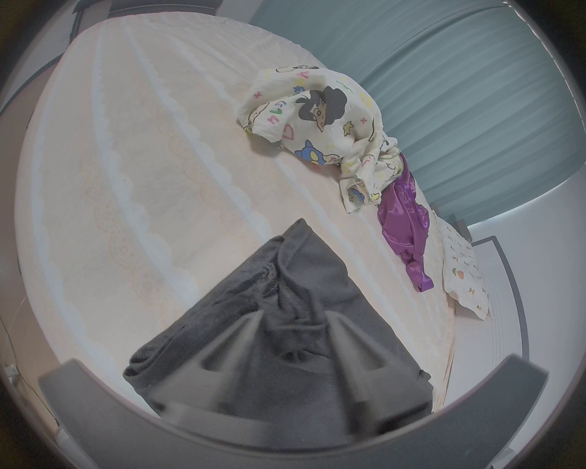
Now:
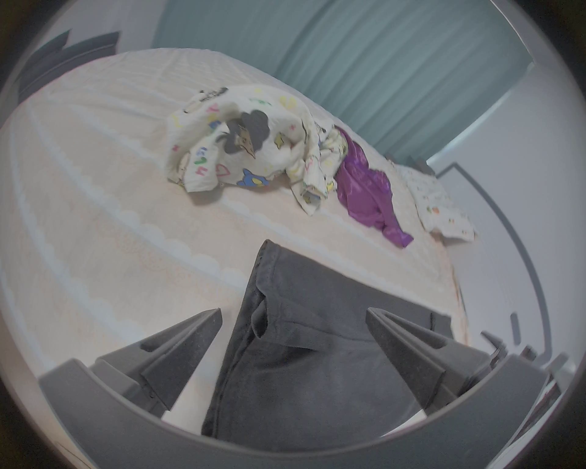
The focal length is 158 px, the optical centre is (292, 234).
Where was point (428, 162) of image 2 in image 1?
[469, 227]
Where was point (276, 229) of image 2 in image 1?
[314, 205]
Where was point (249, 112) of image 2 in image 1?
[333, 88]
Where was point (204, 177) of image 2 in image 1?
[273, 126]
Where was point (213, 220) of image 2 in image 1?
[262, 169]
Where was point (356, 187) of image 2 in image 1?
[398, 209]
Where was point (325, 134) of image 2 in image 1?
[387, 146]
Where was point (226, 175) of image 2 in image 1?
[289, 139]
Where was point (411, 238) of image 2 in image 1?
[431, 285]
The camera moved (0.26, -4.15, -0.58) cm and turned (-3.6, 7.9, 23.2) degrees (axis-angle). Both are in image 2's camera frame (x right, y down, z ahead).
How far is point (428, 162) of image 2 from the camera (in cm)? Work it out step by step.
In image 1: (469, 227)
Lens distortion: too large to triangulate
Depth ≈ 116.1 cm
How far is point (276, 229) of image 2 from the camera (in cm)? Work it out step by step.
In image 1: (314, 205)
Lens distortion: small
Without the rotation = (314, 205) rotated by (3.6, -7.9, -23.2) degrees = (278, 193)
Shift in y = 193 − 229 = -36 px
Pixels from centre = 193 − 234 = -41 px
Depth = (focal length × move down − pixels from centre × move ahead) ÷ shift = (158 × (-4.15) − (-41) × (-0.58)) ÷ (-36) = (-655.7 − 23.78) ÷ (-36) = -679.48 ÷ (-36) = 18.9 cm
